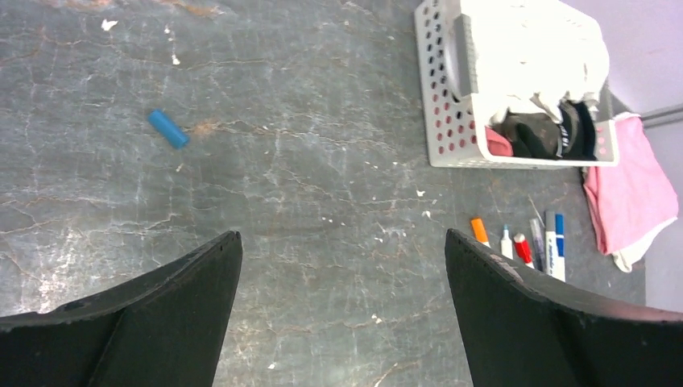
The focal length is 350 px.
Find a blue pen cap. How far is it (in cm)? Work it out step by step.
Location: (168, 128)
Opposite edges: (151, 112), (184, 145)
Size in pixels = sqrt((184 - 151)^2 + (145 - 112)^2) = 47 px
True size ≈ 3.3 cm
Distance from the camera = focal length * true size / size in pixels = 350 * 3.3 / 47 = 24.6 cm
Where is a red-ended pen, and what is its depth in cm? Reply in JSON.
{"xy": [523, 249], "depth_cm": 45.7}
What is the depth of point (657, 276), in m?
0.68
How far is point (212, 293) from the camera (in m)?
0.11
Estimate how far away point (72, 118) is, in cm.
23.3
